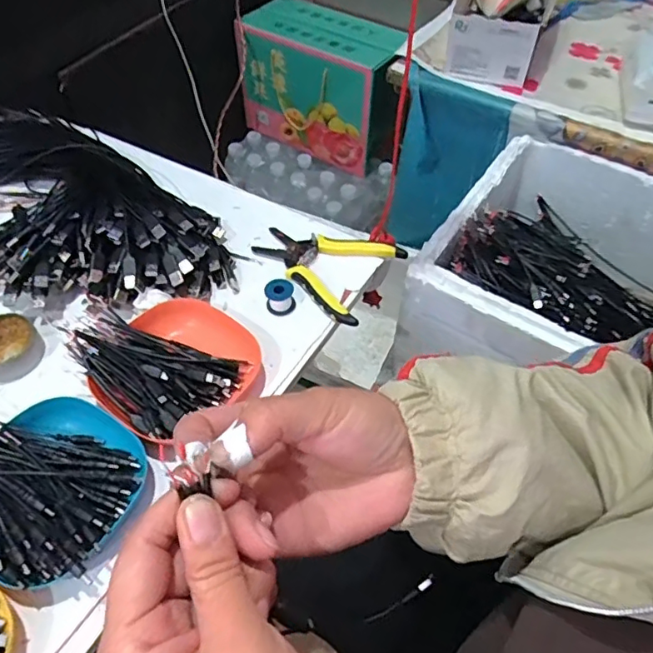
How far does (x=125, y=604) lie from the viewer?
0.200m

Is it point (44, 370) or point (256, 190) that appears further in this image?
point (256, 190)

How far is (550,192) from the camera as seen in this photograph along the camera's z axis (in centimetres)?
82.0

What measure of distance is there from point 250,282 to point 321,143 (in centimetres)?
65.1

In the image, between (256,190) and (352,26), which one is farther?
(256,190)

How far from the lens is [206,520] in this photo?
21.8cm

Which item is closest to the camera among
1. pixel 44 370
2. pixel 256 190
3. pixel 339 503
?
pixel 339 503

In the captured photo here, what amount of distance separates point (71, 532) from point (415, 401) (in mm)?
284

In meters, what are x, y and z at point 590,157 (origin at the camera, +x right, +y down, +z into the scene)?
(0.363, -0.234, 0.768)

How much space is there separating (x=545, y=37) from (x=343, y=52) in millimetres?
347

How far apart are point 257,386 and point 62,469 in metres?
0.177

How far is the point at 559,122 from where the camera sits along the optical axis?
2.521 feet

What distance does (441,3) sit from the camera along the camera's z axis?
101.3 centimetres

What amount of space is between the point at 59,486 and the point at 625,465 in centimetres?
39.6

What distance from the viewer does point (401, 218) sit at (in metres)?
1.010

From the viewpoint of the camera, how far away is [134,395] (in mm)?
477

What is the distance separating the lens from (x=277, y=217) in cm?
65.9

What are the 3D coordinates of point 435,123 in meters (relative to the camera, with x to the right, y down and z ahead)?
(0.170, -0.317, 0.865)

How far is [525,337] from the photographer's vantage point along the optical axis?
61.0cm

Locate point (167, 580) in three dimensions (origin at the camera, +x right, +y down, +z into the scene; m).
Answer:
(-0.060, 0.096, 0.211)

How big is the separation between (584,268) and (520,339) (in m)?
0.126

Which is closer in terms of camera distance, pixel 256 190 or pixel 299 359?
pixel 299 359

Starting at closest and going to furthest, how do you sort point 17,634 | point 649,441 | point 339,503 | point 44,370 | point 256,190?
1. point 339,503
2. point 649,441
3. point 17,634
4. point 44,370
5. point 256,190
